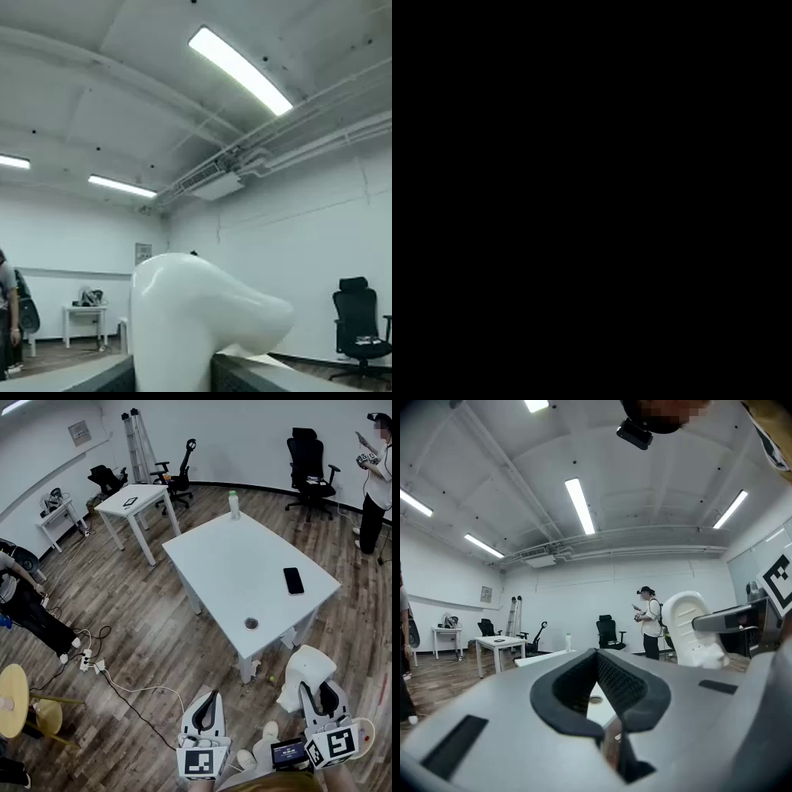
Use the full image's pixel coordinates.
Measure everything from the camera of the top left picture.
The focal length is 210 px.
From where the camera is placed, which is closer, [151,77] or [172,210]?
[151,77]

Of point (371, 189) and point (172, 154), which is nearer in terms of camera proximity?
point (371, 189)

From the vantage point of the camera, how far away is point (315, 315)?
2449 mm

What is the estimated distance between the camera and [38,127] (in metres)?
2.941

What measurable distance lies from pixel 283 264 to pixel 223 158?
1.995m

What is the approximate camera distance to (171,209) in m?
5.650

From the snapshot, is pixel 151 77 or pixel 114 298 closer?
pixel 151 77

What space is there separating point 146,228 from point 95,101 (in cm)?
334.1

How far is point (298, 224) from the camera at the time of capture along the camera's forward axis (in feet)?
10.232

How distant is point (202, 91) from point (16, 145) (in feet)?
10.456

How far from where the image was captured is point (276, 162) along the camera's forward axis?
9.971 ft

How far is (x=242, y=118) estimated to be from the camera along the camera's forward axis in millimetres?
3371

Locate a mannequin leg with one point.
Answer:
(185, 321)

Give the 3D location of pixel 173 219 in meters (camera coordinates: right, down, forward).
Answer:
(-0.582, 0.612, 5.633)

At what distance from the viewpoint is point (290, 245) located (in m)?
3.118

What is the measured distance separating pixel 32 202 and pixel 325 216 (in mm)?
5231

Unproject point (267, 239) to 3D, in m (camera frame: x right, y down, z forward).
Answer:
(1.206, 0.691, 3.446)

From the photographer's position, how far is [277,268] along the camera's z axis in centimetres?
313.2
